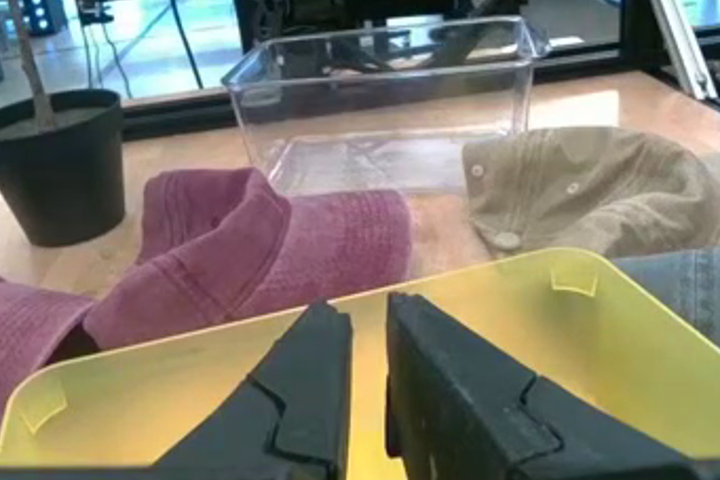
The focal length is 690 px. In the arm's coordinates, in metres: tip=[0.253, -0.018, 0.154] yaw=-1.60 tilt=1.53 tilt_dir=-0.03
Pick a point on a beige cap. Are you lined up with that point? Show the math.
Beige cap: pixel (716, 206)
Going straight down, the gripper lands: below the picture
Error right in the picture ≈ 0.203 m
Error up in the picture ≈ 0.241 m
Picture right, in the arm's axes = (cos(yaw), sin(yaw)) = (cos(-1.60), sin(-1.60)) = (-0.029, -1.000)
Picture up, in the arm's axes = (-sin(yaw), cos(yaw)) = (1.000, -0.029)
Move = error right · picture right + error up · picture up = 0.203 · (-0.029, -1.000) + 0.241 · (1.000, -0.029) = (0.235, -0.210) m
Goal = tip + move = (0.253, -0.018) + (0.235, -0.210) = (0.488, -0.228) m
Distance to move = √(0.235² + (-0.210)²) = 0.315 m
Lined up (within 0.02 m)? 0.315 ≥ 0.02, so no
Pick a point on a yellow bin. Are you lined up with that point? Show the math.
Yellow bin: pixel (102, 411)
Going straight down, the gripper lands: below the picture
Error right in the picture ≈ -0.114 m
Error up in the picture ≈ 0.147 m
Picture right, in the arm's axes = (cos(yaw), sin(yaw)) = (cos(-1.60), sin(-1.60)) = (-0.029, -1.000)
Picture up, in the arm's axes = (-sin(yaw), cos(yaw)) = (1.000, -0.029)
Move = error right · picture right + error up · picture up = -0.114 · (-0.029, -1.000) + 0.147 · (1.000, -0.029) = (0.150, 0.110) m
Goal = tip + move = (0.253, -0.018) + (0.150, 0.110) = (0.403, 0.092) m
Distance to move = √(0.150² + 0.110²) = 0.186 m
Lined up (within 0.02 m)? 0.186 ≥ 0.02, so no
